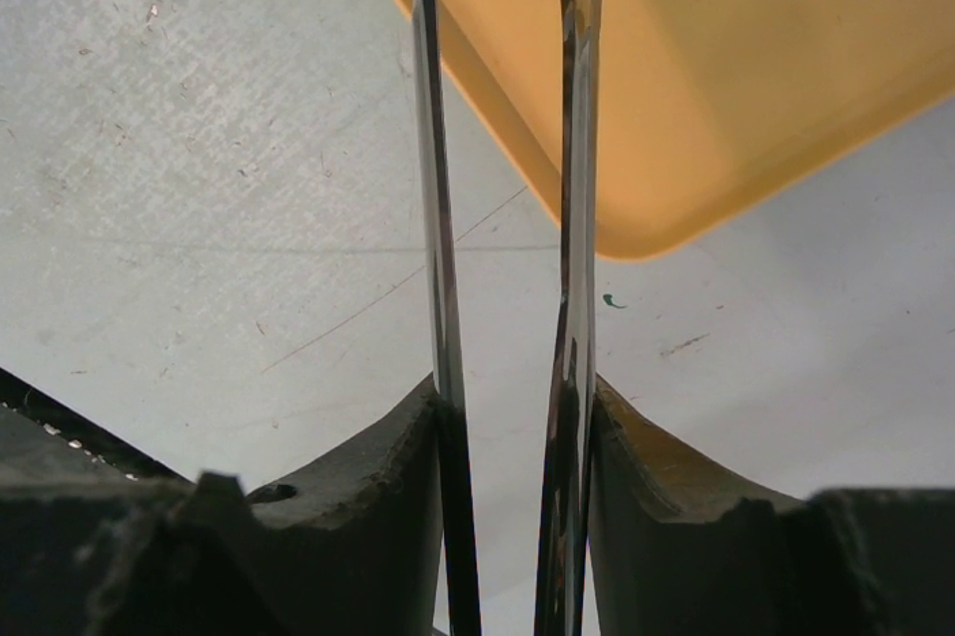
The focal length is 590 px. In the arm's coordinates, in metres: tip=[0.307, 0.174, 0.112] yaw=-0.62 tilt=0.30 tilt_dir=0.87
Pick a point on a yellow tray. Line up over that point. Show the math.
Yellow tray: at (763, 74)
Where the gripper would land: (506, 208)
Offset right in the picture ≈ 0.092 m
Offset up in the picture ≈ 0.051 m
Picture right, in the arm's axes = (cos(yaw), sin(yaw)) = (cos(-0.62), sin(-0.62)) = (0.814, -0.581)
Picture up, in the arm's axes = (-sin(yaw), cos(yaw)) = (0.581, 0.814)
Move = offset right · picture right + offset up · picture up = 0.092 · (0.814, -0.581) + 0.051 · (0.581, 0.814) = (0.105, -0.012) m
New position = tip + move = (0.307, 0.174) + (0.105, -0.012) = (0.412, 0.162) m
Length of the move = √(0.105² + (-0.012)²) = 0.106 m
Already lined up (within 0.02 m)? 0.106 ≥ 0.02, so no
